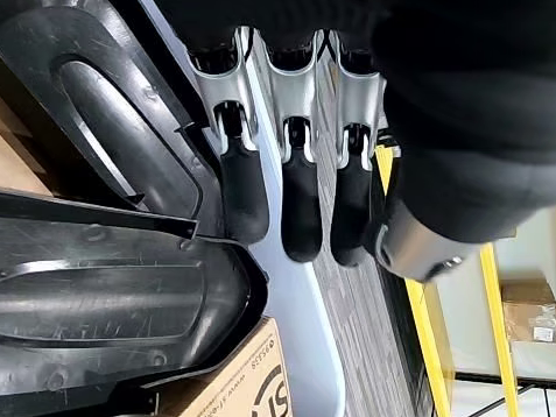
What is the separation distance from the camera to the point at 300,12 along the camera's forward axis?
0.076m

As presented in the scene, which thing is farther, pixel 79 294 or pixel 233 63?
pixel 79 294

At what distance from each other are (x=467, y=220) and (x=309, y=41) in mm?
59

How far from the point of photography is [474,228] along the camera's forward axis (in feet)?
0.227

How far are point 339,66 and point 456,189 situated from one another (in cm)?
7.6

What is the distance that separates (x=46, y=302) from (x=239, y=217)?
0.143 metres

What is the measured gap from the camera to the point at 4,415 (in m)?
0.199

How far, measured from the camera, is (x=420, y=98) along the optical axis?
5.9 cm

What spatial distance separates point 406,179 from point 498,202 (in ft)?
0.061

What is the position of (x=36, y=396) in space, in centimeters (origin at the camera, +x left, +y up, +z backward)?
(13.0, -10.2, -21.1)

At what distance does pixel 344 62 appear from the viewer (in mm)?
121

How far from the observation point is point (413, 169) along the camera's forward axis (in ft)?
0.231

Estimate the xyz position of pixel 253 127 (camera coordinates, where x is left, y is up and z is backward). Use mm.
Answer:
(9, 31, -142)

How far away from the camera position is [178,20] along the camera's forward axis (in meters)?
0.091

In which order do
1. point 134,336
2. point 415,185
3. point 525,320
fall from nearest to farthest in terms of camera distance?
point 415,185, point 134,336, point 525,320

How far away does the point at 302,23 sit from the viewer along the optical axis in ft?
0.262

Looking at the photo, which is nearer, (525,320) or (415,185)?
(415,185)

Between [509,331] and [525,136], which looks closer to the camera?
[525,136]

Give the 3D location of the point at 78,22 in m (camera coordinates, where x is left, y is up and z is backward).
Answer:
(0.139, 0.131, -0.278)

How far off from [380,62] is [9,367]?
23.7cm

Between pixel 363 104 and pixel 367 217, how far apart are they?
0.043 meters

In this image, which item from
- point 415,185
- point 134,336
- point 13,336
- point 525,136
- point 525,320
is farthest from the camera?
point 525,320

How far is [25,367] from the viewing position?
210 mm
